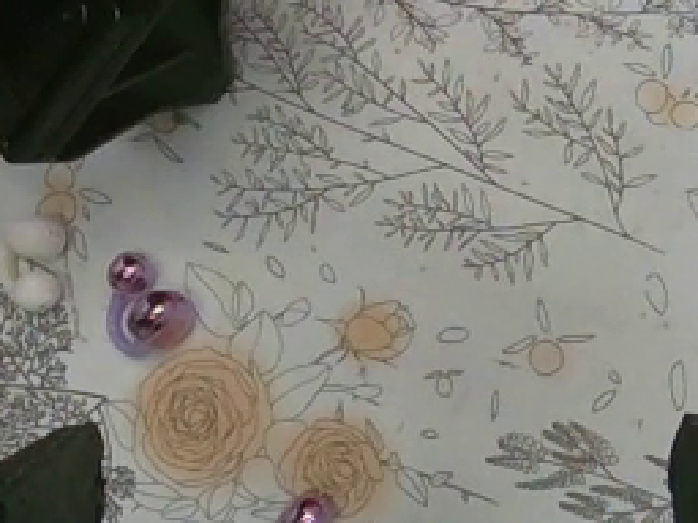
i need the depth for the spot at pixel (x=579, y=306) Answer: 28.4 centimetres
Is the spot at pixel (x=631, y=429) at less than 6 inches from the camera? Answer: no
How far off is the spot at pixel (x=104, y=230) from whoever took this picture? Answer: 32.0 centimetres
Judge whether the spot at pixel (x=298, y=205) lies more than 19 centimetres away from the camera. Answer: yes
